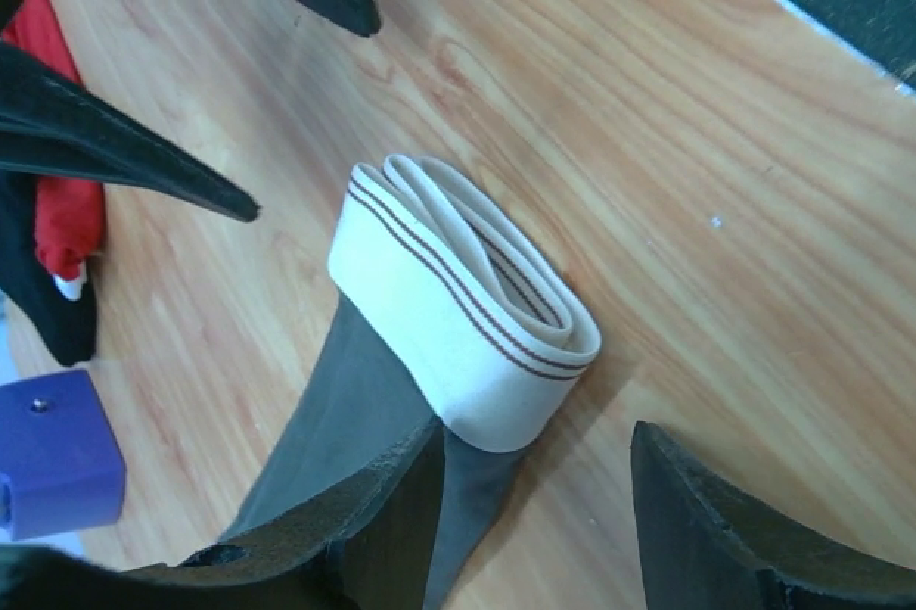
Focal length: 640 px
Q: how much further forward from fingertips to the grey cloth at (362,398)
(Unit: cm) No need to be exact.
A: 4 centimeters
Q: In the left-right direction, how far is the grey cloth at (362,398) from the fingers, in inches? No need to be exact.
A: left: 2 inches
